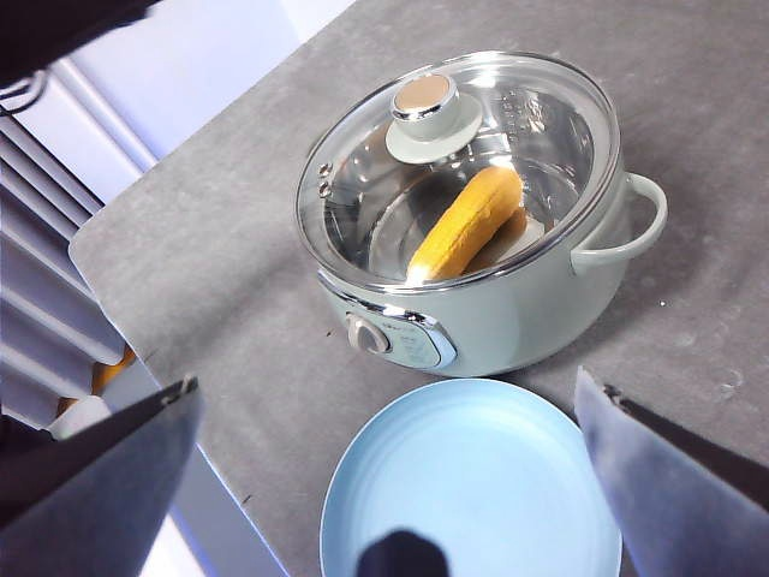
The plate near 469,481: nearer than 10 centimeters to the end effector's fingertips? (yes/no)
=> No
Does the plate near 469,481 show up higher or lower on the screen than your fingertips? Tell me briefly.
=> The plate near 469,481 is lower in the frame.
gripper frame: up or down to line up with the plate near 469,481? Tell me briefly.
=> You'd move down.
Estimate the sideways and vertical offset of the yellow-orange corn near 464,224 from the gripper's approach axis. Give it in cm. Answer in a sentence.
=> It's 5.5 centimeters to the right and 3.4 centimeters down in the gripper's frame.
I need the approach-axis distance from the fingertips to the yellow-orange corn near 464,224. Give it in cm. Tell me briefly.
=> Roughly 29.3 centimeters.
